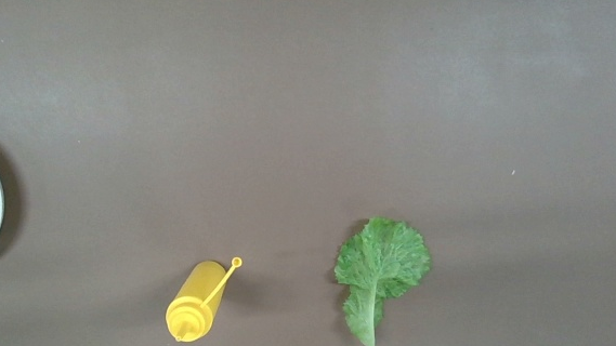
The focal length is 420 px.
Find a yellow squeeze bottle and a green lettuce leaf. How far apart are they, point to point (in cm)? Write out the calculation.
Yellow squeeze bottle: pixel (192, 310), depth ≈ 41.4 cm
Green lettuce leaf: pixel (384, 260), depth ≈ 53.8 cm
Offset in the image plane ≈ 22.6 cm
Depth offset = 53.8 − 41.4 = 12.4 cm
Distance = √(offset in the image plane² + depth offset²) = √(22.6² + 12.4²) = 25.8 cm
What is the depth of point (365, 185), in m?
0.54
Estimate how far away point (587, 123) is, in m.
0.53
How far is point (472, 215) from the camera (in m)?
0.55
